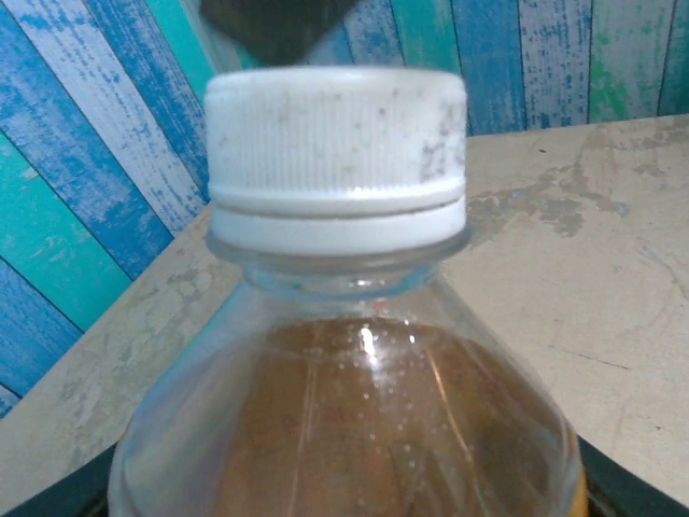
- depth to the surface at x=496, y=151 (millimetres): 552
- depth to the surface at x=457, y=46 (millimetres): 585
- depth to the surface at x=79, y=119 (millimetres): 537
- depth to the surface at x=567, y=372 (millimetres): 299
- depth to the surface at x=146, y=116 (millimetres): 622
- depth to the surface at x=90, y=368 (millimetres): 468
